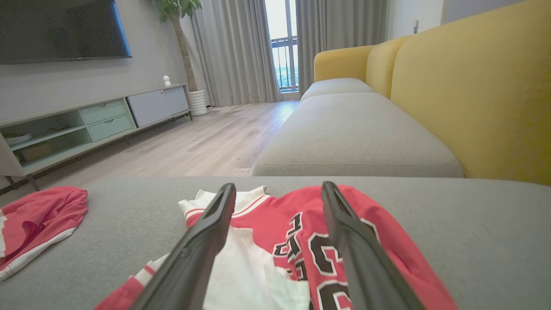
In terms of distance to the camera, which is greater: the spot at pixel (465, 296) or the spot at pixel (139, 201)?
The spot at pixel (139, 201)

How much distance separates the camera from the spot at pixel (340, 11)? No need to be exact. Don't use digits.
Two hundred ninety centimetres

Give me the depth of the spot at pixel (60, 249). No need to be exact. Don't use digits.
Thirty centimetres

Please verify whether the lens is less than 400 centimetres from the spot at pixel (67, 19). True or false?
True

